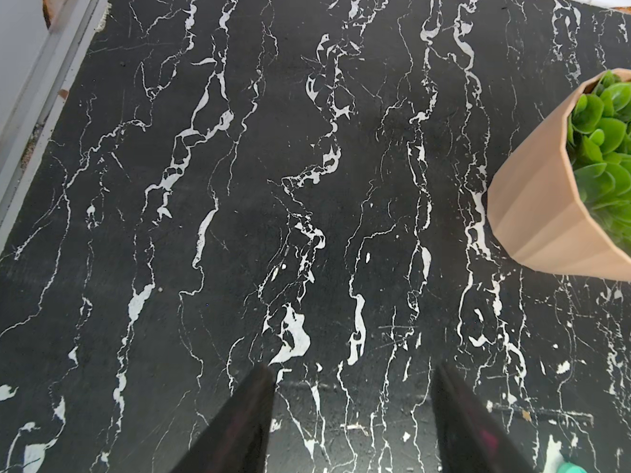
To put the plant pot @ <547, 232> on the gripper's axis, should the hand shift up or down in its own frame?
down
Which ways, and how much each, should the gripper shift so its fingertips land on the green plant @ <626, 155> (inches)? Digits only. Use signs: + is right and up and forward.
(6.4, 1.0, 4.7)
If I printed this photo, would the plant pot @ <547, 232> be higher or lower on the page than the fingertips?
higher
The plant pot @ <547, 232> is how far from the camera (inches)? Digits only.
8.6
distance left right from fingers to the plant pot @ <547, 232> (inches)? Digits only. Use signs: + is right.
5.2
